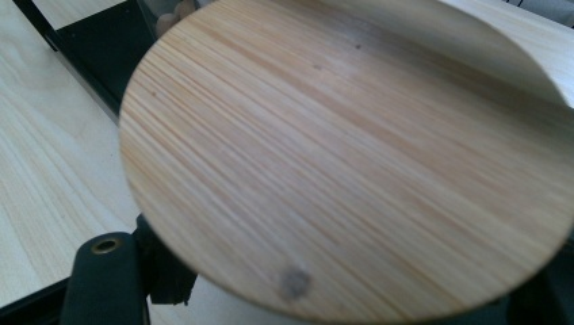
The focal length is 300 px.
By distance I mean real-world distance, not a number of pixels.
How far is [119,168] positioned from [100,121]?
0.044m

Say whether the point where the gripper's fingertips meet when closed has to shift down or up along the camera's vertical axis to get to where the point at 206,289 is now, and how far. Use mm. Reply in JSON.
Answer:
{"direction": "down", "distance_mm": 54}

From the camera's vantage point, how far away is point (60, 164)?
0.579 ft

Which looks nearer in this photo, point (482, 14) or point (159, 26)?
point (159, 26)

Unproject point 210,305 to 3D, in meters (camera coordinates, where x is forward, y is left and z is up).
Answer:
(0.136, 0.035, -0.067)

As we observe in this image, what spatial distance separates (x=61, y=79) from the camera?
0.709 feet

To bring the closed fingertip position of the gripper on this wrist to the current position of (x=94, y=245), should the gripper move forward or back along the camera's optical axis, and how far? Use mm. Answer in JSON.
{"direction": "back", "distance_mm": 40}

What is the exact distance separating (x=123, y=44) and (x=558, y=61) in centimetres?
34.1

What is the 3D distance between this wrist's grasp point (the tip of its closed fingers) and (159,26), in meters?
0.147

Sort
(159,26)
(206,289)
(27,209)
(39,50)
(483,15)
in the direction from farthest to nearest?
1. (483,15)
2. (39,50)
3. (159,26)
4. (27,209)
5. (206,289)

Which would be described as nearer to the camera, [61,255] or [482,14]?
[61,255]

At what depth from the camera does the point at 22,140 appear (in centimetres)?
18.6

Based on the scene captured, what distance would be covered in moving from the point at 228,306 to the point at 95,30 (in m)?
0.232

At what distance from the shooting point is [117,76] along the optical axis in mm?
204

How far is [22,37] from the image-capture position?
241mm

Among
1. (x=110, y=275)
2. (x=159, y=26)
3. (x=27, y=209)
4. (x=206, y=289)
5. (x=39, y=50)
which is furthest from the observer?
(x=39, y=50)

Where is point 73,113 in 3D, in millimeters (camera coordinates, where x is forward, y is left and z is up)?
(199, 145, 33)

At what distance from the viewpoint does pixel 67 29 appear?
23.0 cm

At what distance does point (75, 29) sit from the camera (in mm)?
231

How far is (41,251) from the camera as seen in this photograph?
0.149m

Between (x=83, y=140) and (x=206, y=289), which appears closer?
(x=206, y=289)

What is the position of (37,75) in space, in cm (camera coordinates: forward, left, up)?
(21.8, 18.6, 6.5)

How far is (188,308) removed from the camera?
136 millimetres

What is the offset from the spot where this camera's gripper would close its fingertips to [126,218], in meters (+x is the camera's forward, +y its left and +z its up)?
(0.046, 0.095, -0.024)

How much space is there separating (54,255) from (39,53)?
17.6 centimetres

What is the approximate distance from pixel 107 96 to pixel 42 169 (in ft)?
0.189
